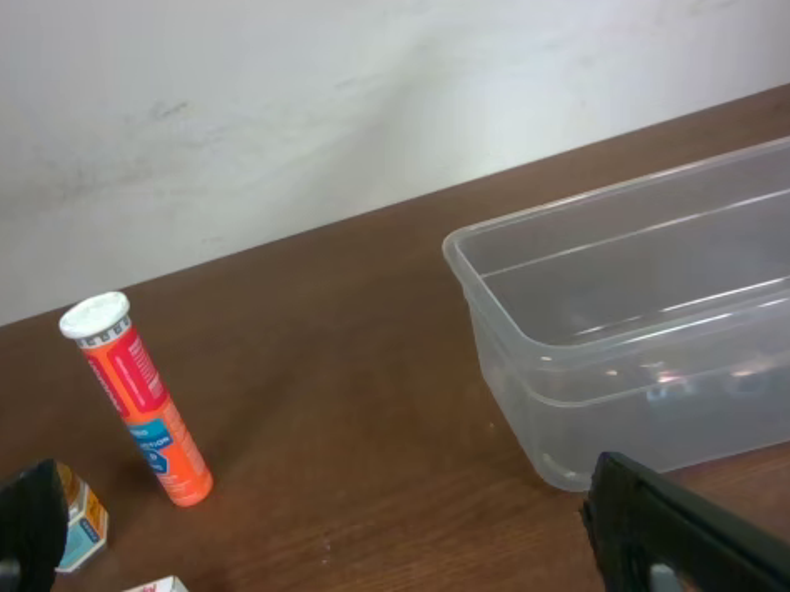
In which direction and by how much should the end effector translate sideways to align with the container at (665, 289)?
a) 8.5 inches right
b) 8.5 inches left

a) 8.5 inches right

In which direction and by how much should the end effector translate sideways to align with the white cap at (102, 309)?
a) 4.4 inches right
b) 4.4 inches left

b) 4.4 inches left

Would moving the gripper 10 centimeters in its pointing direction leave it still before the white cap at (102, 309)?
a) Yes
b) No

a) Yes

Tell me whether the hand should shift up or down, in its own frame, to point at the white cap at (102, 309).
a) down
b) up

a) down

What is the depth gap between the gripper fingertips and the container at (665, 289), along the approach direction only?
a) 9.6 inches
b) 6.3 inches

a) 9.6 inches

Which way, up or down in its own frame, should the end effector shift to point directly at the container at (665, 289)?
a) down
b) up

a) down

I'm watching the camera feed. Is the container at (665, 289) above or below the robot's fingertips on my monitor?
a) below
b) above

b) above

